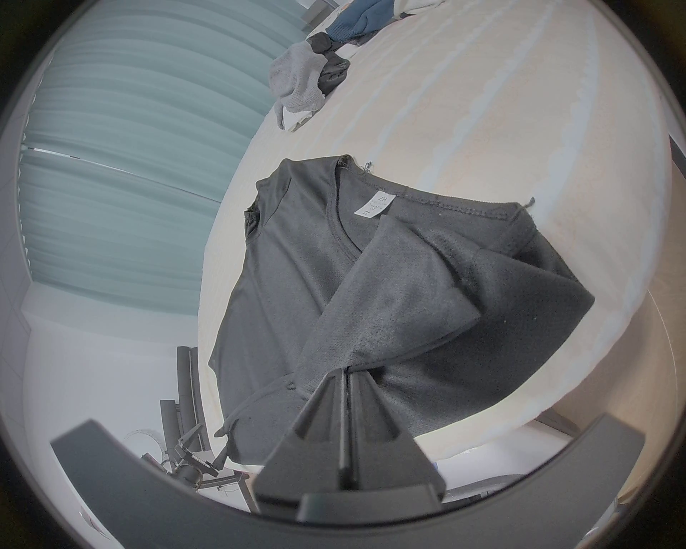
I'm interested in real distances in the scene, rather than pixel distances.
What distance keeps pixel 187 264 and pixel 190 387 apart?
4.242 feet

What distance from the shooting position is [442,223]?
107 millimetres

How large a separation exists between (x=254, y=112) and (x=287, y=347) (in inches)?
62.81

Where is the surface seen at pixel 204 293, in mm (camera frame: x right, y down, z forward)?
(-750, 102, 860)

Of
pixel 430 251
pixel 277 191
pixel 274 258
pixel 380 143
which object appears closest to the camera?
pixel 430 251

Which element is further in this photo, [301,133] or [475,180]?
[301,133]

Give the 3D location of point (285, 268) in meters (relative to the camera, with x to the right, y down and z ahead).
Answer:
(-0.071, -0.007, 0.223)

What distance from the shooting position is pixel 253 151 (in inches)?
28.29

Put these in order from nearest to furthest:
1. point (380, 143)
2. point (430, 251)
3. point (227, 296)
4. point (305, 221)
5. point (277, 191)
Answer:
1. point (430, 251)
2. point (380, 143)
3. point (305, 221)
4. point (277, 191)
5. point (227, 296)

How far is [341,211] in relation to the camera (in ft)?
0.583

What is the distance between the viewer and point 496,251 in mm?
79

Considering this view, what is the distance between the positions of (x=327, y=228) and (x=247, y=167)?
0.803 m

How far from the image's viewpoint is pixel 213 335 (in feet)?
1.774

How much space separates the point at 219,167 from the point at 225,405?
5.078ft

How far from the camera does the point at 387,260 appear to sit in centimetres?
11.3

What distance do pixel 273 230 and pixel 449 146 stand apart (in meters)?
0.251

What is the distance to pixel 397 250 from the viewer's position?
0.361 ft

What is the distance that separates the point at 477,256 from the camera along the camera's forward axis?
0.081 meters

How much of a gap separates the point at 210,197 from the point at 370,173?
1.662 meters

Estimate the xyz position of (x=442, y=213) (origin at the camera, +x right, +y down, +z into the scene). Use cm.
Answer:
(6.5, -4.0, 10.8)

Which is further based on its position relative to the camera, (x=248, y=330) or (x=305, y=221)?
(x=248, y=330)

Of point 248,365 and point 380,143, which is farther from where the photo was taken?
point 248,365

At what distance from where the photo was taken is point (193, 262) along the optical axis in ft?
5.209
